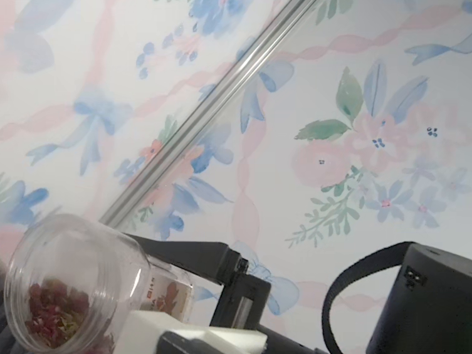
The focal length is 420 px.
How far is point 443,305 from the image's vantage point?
229 mm

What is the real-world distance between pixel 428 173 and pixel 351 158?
0.367 feet

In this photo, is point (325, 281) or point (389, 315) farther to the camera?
point (325, 281)

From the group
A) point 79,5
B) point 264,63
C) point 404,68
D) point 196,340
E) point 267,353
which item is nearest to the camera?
point 196,340

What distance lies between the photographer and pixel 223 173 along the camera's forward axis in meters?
0.881

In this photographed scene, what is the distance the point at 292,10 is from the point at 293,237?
1.374 ft

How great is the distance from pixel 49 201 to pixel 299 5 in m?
0.606

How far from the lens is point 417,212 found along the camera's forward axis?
79.8 cm

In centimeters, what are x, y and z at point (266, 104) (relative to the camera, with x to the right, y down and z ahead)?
(5.0, -13.6, 89.7)

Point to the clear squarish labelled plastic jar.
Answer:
[76, 275]

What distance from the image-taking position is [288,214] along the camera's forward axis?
2.752ft

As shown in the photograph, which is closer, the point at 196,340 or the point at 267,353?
the point at 196,340

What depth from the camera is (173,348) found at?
168 mm

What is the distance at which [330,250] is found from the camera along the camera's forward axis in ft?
2.656

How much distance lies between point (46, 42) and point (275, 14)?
0.525m

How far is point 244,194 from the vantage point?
0.863m

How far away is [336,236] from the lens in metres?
0.814

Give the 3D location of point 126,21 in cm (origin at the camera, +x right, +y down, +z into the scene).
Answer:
(-15.9, -21.1, 59.0)
